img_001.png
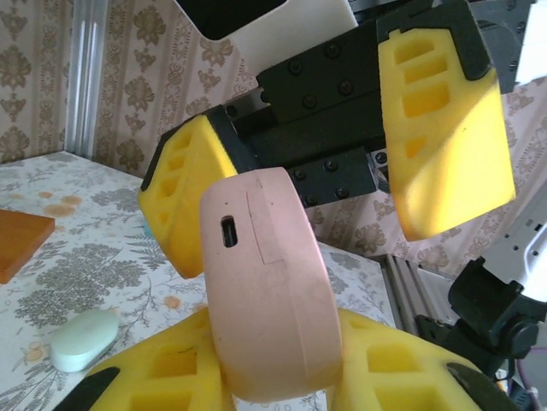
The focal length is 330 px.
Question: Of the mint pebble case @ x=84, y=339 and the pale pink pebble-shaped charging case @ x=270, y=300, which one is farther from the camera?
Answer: The mint pebble case.

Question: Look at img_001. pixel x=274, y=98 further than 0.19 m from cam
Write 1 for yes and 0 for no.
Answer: 0

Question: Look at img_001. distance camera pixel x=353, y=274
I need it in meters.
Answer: 0.594 m.

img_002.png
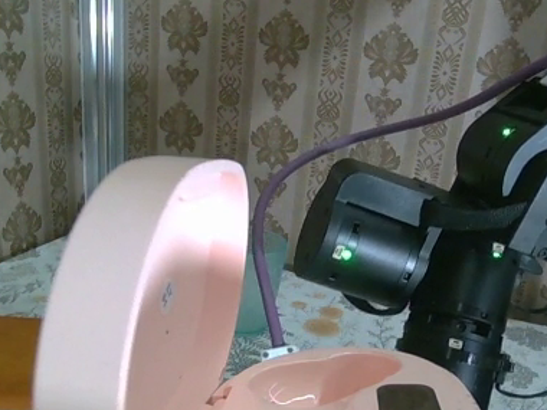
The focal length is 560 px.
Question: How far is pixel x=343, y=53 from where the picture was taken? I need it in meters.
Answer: 0.728 m.

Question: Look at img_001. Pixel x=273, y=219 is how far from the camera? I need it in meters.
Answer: 0.071 m.

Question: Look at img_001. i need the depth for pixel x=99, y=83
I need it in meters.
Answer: 0.708 m.

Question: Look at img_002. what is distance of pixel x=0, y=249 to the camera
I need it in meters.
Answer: 0.731 m.

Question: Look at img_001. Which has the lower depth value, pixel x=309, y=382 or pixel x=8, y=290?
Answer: Pixel x=309, y=382.

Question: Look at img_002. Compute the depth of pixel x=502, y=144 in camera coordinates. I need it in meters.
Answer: 0.283 m.

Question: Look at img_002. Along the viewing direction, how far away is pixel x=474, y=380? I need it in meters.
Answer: 0.279 m.

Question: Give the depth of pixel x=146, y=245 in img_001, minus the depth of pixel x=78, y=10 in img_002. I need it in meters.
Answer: -0.315 m.

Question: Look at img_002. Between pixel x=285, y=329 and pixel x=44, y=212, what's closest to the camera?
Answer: Pixel x=285, y=329.

